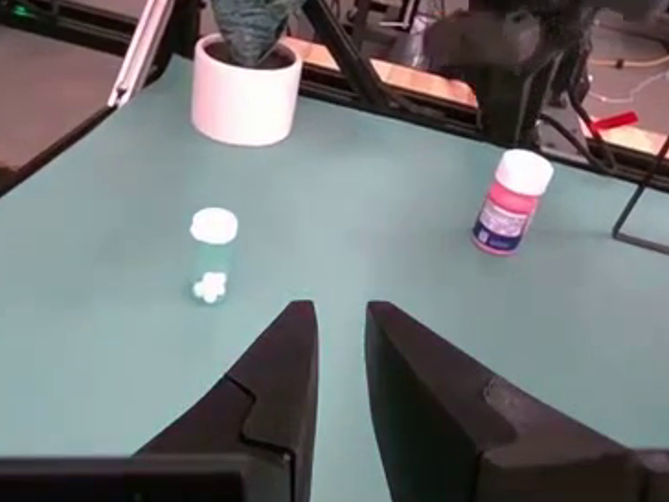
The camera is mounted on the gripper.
need distance point (638, 170) to the pink medicine bottle seen at (513, 205)
No need to be exact.

I get 24 centimeters.

need distance point (335, 54) to point (228, 436)
No need to be exact.

I get 58 centimeters.

need distance point (590, 149) to point (225, 352)
No need to be exact.

I get 45 centimeters.

need distance point (184, 87) to point (552, 363)
No need to be exact.

I get 43 centimeters.

Work out how far the pink medicine bottle seen at (513, 205) is from the camera's viewpoint. No need to be exact.

The camera is 46 centimeters from the pink medicine bottle seen at (513, 205).

Which would the camera see as farther away: point (225, 352) or point (184, 87)?

Point (184, 87) is further away.

Need to know the nearer one: point (552, 363) or point (638, 170).

Pretty sure it's point (552, 363).

